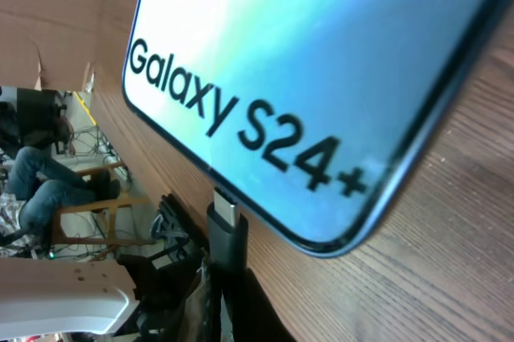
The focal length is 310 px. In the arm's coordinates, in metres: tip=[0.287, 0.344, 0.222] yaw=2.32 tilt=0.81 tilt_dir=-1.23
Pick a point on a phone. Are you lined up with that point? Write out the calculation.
Phone: at (296, 90)
Going straight down, the gripper lands at: (425, 185)
Gap right in the image ≈ 0.036 m (as if seen from straight overhead; perspective puts the point's pixel left of the landing spot)
Gap up in the image ≈ 0.053 m
Image right, in the arm's axes = (cos(yaw), sin(yaw)) = (cos(2.32), sin(2.32)) = (-0.681, 0.732)
Image up, in the arm's axes = (-sin(yaw), cos(yaw)) = (-0.732, -0.681)
Move = gap right * image right + gap up * image up = 0.036 * (-0.681, 0.732) + 0.053 * (-0.732, -0.681) = (-0.063, -0.010) m
Target = tip + move = (0.287, 0.344) + (-0.063, -0.010) = (0.224, 0.334) m
Distance to move = sqrt((-0.063)^2 + (-0.010)^2) = 0.064 m
Lined up (within 0.02 m)? 0.064 >= 0.02, so no
